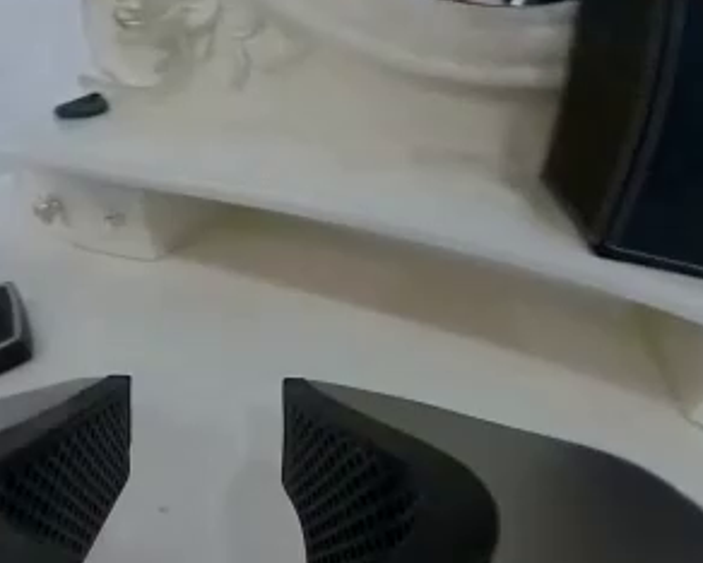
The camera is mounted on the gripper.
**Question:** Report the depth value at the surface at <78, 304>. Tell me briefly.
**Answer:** Roughly 20.2 cm from the viewpoint.

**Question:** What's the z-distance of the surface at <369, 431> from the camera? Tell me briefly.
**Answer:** Maybe 8.0 cm.

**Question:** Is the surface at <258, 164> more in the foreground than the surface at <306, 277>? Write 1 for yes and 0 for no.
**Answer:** 1

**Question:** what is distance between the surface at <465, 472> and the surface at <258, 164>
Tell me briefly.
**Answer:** approx 18.3 cm

